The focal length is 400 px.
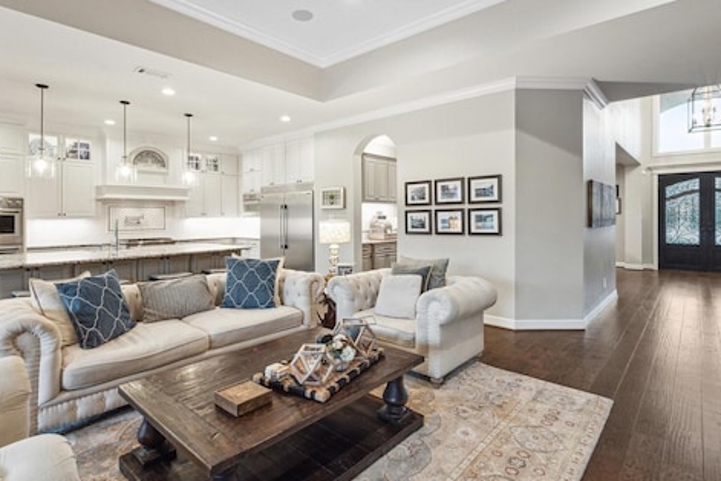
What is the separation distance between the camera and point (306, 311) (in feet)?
12.4

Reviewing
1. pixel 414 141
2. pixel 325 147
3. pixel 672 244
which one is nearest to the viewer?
pixel 414 141

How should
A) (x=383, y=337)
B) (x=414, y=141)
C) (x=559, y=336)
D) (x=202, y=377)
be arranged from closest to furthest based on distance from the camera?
(x=202, y=377) → (x=383, y=337) → (x=559, y=336) → (x=414, y=141)

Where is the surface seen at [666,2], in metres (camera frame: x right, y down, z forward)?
(2.02, -1.58, 2.70)

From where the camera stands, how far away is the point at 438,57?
12.5 feet

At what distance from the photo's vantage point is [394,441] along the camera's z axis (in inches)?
90.9

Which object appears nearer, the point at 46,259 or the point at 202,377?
the point at 202,377

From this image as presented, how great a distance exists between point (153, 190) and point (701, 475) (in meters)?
7.44

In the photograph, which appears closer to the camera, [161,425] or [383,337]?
[161,425]

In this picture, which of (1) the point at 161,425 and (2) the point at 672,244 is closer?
(1) the point at 161,425

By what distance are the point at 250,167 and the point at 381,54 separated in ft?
14.7

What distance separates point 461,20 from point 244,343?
11.1 feet

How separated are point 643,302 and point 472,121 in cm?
385

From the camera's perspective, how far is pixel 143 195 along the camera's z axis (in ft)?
22.2

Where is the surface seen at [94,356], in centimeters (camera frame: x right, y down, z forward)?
(-167, 72, 247)

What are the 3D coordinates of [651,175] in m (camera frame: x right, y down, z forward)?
(6.62, -1.53, 9.59)

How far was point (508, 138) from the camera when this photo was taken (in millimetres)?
4568

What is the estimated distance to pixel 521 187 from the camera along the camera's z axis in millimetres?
4606

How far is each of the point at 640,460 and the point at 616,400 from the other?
74 centimetres

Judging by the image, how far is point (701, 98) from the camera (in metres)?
8.05

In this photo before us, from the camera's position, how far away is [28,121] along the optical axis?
565cm

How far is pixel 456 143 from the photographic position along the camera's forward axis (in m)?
4.97

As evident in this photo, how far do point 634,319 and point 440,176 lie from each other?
2916mm
